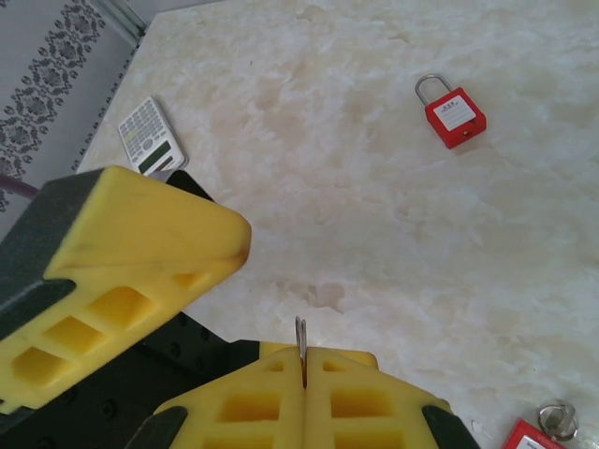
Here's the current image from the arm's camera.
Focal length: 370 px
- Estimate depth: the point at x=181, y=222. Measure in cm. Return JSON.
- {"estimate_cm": 8.1}
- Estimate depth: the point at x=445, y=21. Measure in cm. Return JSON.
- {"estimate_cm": 40.8}
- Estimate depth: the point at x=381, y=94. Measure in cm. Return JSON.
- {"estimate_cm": 41.1}
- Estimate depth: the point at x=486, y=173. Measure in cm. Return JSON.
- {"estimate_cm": 33.1}
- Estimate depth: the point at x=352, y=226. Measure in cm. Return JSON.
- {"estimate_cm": 37.0}
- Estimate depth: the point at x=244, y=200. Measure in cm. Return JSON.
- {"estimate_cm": 44.3}
